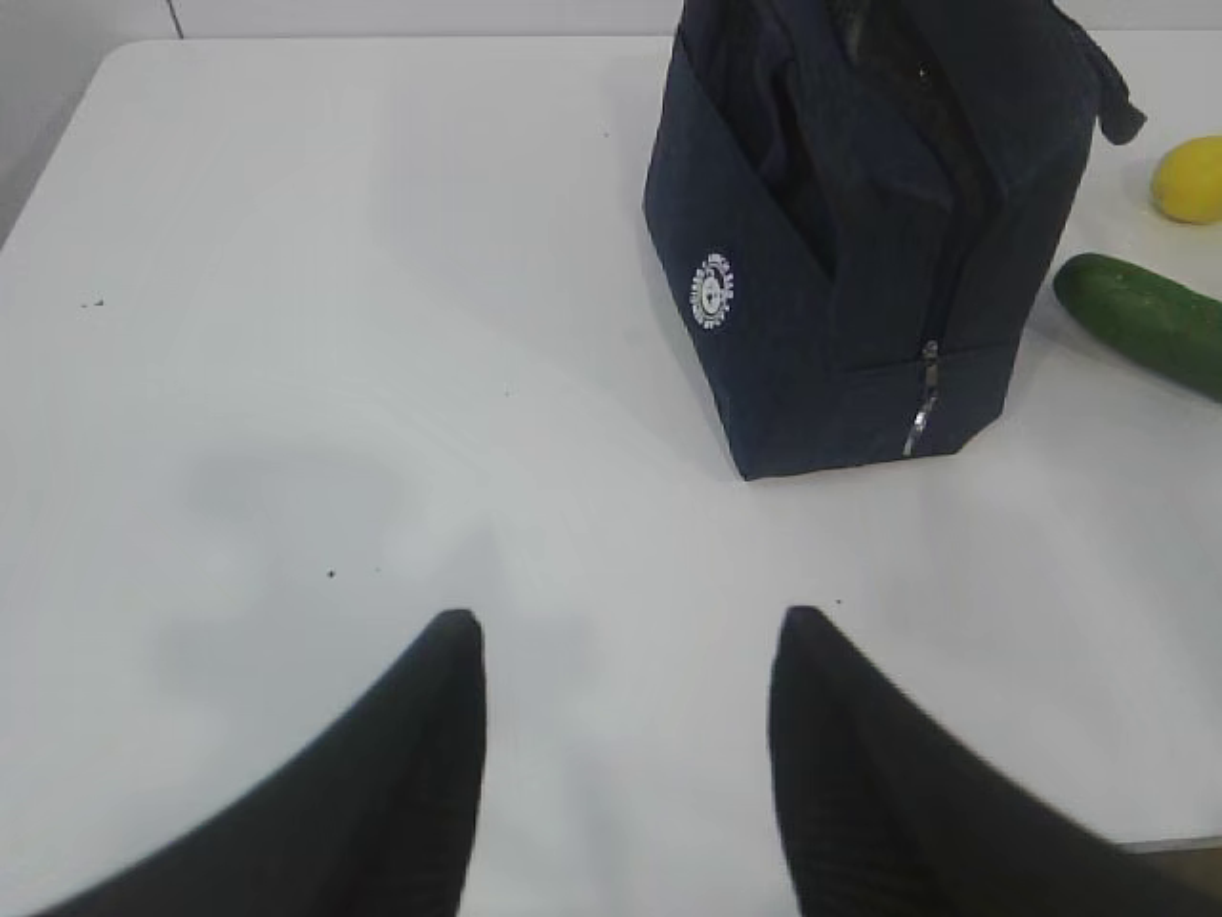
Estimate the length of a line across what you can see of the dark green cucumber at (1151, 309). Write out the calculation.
Actual size ≈ 4.0 cm
Edges: (1129, 357), (1166, 278)
Size in the image = √((1166 - 1129)² + (357 - 278)²) = 87 px
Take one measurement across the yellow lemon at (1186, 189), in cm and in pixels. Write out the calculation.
Actual size ≈ 4.1 cm
Edges: (1186, 144), (1186, 222)
Size in the image = 222 - 144 = 78 px
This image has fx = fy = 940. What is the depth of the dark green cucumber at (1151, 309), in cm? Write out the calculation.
Distance from the camera = focal length × actual size / size in the image = 940 × 4.0 / 87 = 43.2 cm
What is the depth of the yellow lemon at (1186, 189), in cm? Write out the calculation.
Distance from the camera = focal length × actual size / size in the image = 940 × 4.1 / 78 = 49.4 cm
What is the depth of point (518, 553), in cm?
36.8
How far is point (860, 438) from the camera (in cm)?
38.6
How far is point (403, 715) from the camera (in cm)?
9.0
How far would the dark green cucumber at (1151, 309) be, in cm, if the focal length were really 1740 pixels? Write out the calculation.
Distance from the camera = focal length × actual size / size in the image = 1740 × 4.0 / 87 = 80.0 cm
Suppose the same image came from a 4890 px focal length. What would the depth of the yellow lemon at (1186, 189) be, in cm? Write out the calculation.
Distance from the camera = focal length × actual size / size in the image = 4890 × 4.1 / 78 = 257.0 cm
